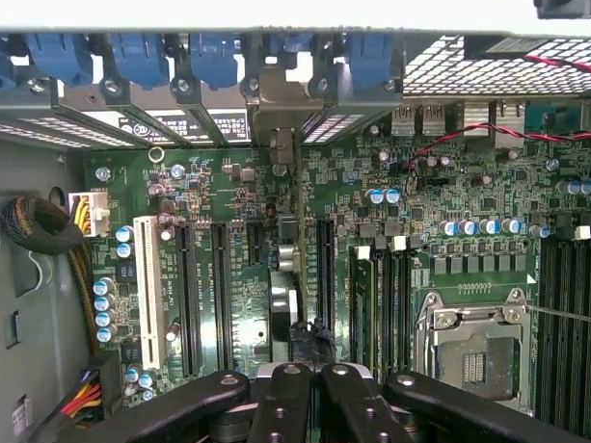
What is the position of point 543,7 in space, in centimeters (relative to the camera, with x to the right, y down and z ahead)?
(4.9, -4.3, 7.6)

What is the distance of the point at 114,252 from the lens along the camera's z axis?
21.5 cm

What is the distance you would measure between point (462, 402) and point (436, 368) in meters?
0.163

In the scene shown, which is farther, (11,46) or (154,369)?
(154,369)

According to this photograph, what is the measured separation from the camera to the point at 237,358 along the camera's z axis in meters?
0.229

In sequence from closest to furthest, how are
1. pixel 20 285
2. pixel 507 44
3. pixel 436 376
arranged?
pixel 507 44 < pixel 20 285 < pixel 436 376

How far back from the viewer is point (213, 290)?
22.4 centimetres

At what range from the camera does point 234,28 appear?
0.233 feet

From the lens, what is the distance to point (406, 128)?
21.0 centimetres

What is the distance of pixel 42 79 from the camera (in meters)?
0.105

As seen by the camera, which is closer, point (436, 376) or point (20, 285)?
point (20, 285)

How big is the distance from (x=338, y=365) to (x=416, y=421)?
27mm

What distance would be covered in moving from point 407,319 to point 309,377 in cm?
14.4

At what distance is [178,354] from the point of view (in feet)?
0.735

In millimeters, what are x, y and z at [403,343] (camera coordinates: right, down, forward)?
(67, 76, 235)

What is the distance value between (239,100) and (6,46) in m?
0.062

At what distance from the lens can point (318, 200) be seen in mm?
225

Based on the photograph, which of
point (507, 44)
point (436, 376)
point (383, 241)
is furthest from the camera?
point (436, 376)

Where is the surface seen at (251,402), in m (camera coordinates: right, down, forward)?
(-0.011, 0.045, 0.095)

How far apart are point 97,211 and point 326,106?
0.461 feet

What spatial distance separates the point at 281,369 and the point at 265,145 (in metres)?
0.136

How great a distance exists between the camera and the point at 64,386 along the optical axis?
194 mm
